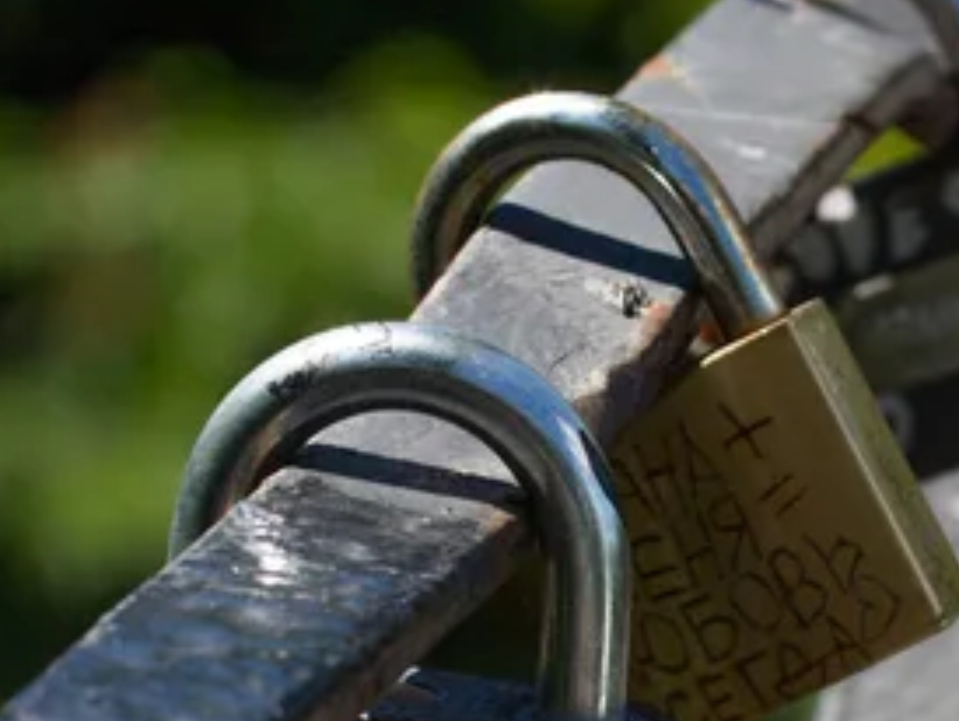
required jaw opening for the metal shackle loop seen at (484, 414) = 4 cm
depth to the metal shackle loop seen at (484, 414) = 58 cm
